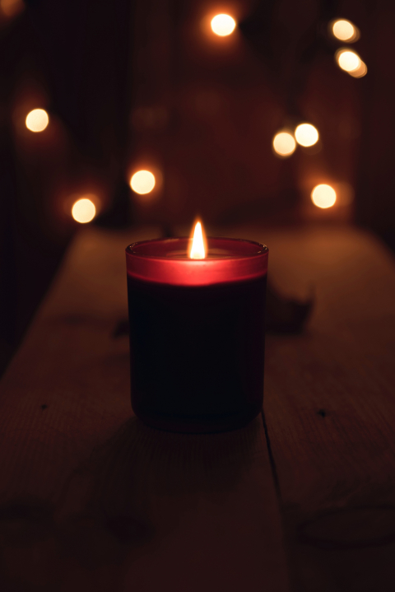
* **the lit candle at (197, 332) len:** 11.3 centimetres
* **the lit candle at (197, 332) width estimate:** 7.2 centimetres
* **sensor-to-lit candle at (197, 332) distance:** 40.7 centimetres
